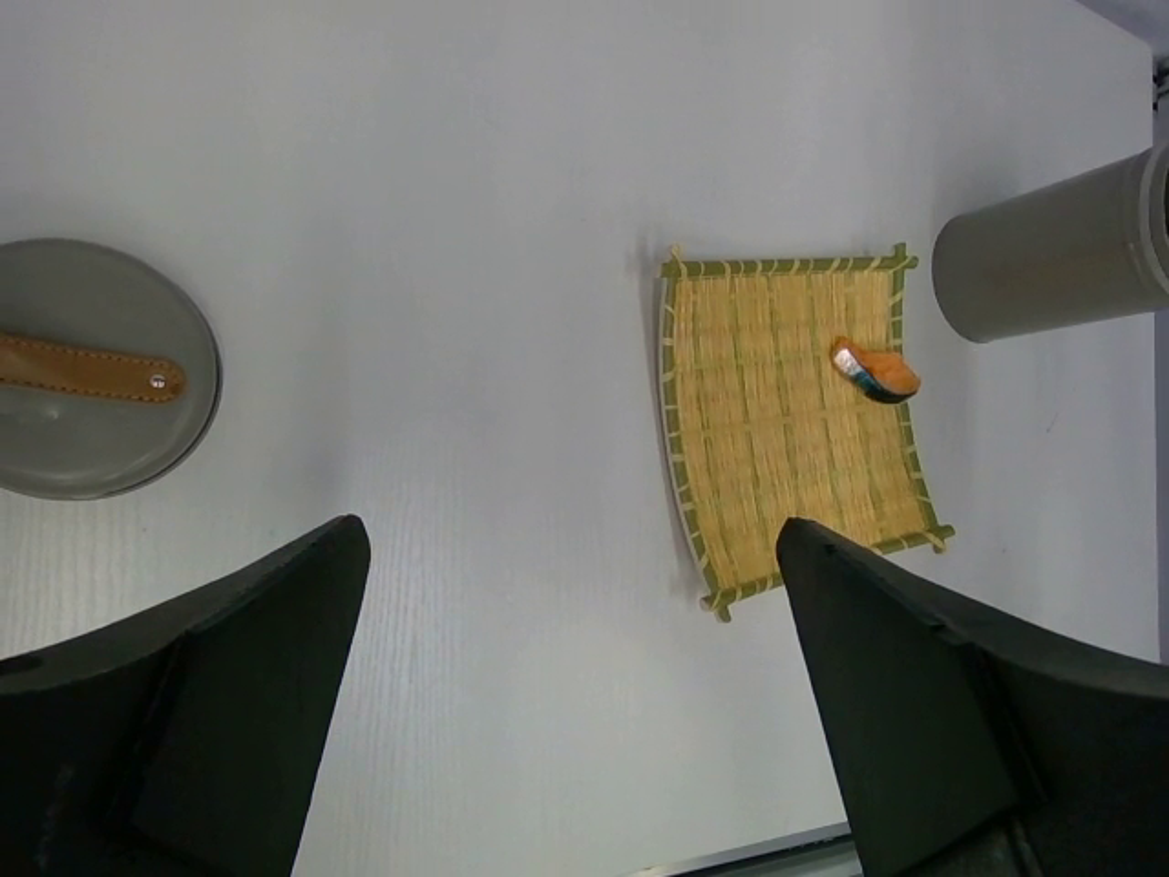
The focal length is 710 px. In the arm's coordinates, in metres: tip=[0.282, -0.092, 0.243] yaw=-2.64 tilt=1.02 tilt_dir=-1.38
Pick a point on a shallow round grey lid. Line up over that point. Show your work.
Shallow round grey lid: at (79, 293)
Spot straight below the gripper: (372, 514)
Gap right in the picture ≈ -0.126 m
Gap up in the picture ≈ 0.093 m
Picture right, in the arm's axes = (cos(yaw), sin(yaw)) = (cos(-2.64), sin(-2.64)) = (-0.877, -0.481)
Picture up, in the arm's axes = (-sin(yaw), cos(yaw)) = (0.481, -0.877)
Move = gap right × picture right + gap up × picture up = -0.126 × (-0.877, -0.481) + 0.093 × (0.481, -0.877) = (0.155, -0.021) m
Target = tip + move = (0.282, -0.092) + (0.155, -0.021) = (0.437, -0.113) m
Length of the move = √(0.155² + (-0.021)²) = 0.156 m
Lined up to begin with (within 0.02 m)? 0.156 ≥ 0.02, so no
